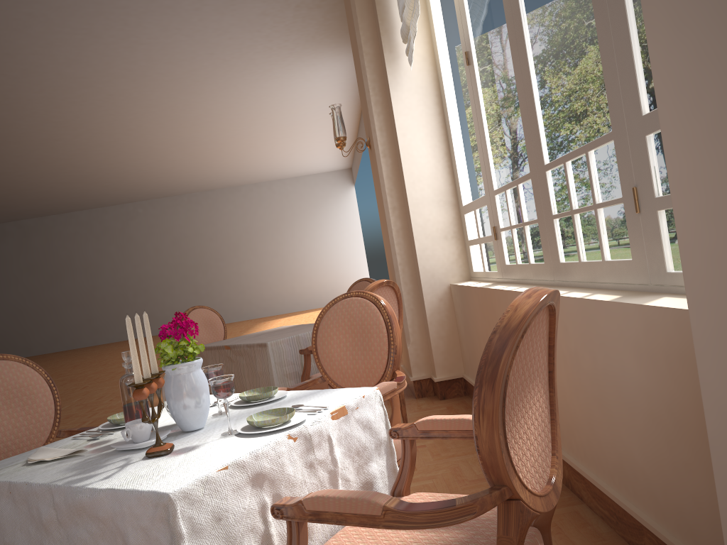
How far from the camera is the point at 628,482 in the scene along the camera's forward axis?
194 cm

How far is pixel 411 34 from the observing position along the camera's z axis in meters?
3.97

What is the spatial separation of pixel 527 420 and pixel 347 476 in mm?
577

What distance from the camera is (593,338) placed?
2.03m

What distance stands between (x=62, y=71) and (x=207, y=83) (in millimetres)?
2005

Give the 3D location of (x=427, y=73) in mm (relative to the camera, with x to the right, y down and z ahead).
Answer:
(449, -1444, 4395)

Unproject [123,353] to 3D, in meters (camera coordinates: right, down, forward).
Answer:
(-0.61, 0.19, 1.61)

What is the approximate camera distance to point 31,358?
17365 millimetres

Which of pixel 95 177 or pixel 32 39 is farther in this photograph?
pixel 95 177

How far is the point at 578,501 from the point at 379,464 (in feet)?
3.59

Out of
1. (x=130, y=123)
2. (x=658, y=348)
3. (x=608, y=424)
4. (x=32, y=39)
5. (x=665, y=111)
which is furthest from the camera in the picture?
(x=130, y=123)

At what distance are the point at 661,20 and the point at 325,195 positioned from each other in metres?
18.4

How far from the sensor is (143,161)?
13.5m

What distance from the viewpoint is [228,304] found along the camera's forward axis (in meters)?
18.8

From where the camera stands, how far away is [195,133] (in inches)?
467

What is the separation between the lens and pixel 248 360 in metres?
3.77

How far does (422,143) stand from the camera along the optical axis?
4399 millimetres

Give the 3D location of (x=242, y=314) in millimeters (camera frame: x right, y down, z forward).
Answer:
(-3624, 1035, 18846)

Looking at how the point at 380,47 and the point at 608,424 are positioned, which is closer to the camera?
the point at 608,424

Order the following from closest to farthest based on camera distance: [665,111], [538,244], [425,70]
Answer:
[665,111]
[538,244]
[425,70]

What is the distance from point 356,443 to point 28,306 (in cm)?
1956

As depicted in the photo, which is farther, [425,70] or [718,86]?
[425,70]

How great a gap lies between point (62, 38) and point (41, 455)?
6594 mm
